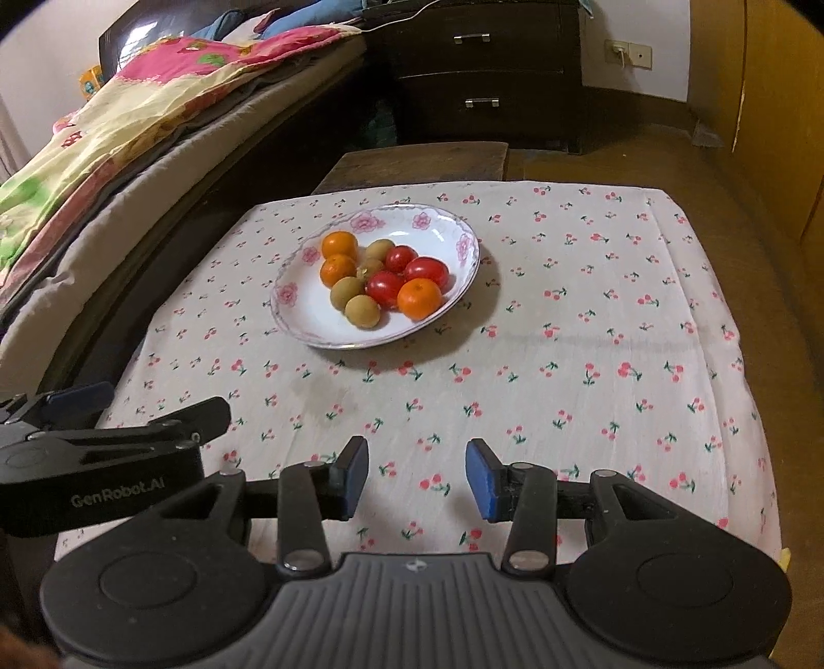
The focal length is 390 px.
Hey, which is nearer the camera, the dark drawer chest seen at (470,70) or the cherry-print cloth seen at (587,349)?
Answer:
I'd say the cherry-print cloth.
Work out which of the colourful quilt seen at (178,77) and the plate seen at (304,312) is closer to the camera.
Answer:
Pretty sure it's the plate.
